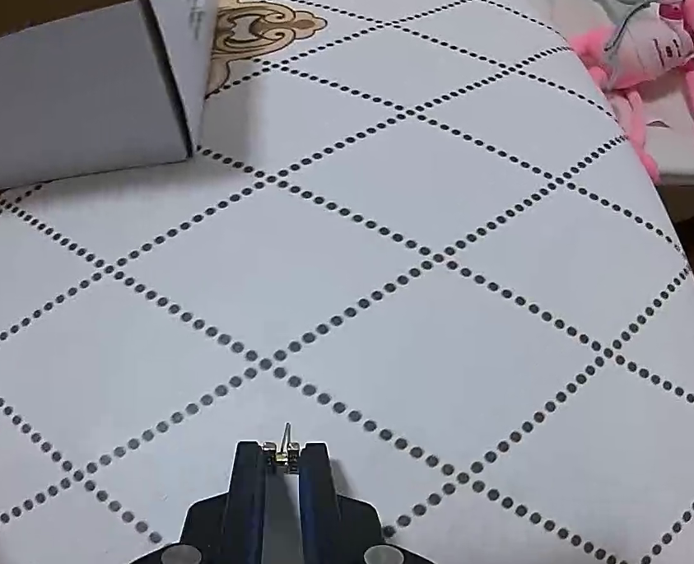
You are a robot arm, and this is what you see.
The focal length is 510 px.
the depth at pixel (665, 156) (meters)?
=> 0.536 m
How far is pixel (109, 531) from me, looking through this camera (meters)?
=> 0.112 m
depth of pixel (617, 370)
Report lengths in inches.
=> 5.5 in
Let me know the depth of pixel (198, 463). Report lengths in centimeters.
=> 12.3 cm
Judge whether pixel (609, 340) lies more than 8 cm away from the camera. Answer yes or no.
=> yes
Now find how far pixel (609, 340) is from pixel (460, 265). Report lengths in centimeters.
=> 5.4 cm
